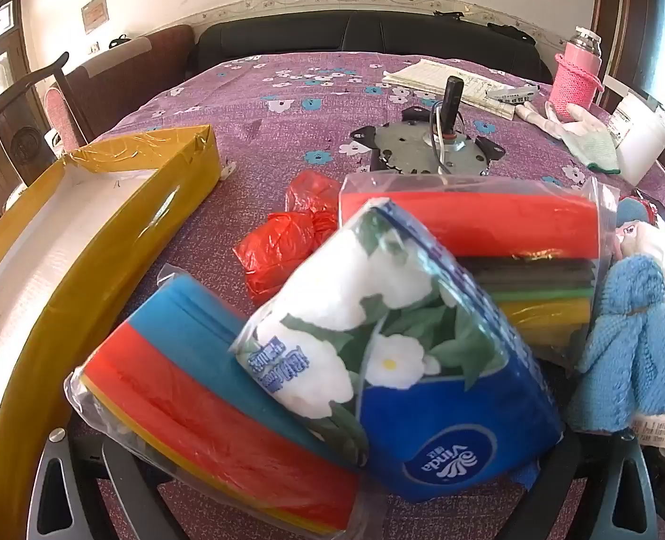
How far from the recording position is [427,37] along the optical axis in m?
0.984

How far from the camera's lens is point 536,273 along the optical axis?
7.8 centimetres

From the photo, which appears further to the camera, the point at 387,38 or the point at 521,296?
the point at 387,38

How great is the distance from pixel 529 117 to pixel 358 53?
37.1 cm

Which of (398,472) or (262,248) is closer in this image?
(398,472)

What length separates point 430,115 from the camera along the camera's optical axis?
0.399ft

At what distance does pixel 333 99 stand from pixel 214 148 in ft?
0.574

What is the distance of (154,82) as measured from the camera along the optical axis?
3.481 ft

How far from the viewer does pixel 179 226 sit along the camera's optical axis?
16.5cm

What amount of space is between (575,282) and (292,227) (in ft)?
0.353

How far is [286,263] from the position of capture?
107mm

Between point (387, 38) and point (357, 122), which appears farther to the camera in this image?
point (387, 38)

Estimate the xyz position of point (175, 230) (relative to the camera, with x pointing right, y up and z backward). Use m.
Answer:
(-0.097, 0.025, -0.161)

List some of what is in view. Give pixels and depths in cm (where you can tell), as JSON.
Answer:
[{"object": "yellow taped box", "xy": [107, 225], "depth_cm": 10.9}, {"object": "glossy blue tissue pack", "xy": [391, 339]}, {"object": "purple flowered table", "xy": [258, 88], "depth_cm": 34.3}]

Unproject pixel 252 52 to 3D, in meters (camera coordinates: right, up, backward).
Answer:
(-0.417, 1.109, -1.138)

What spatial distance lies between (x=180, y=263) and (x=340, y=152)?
13.9 centimetres

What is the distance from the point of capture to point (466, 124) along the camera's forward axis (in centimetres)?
25.3

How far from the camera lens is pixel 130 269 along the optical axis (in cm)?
12.9
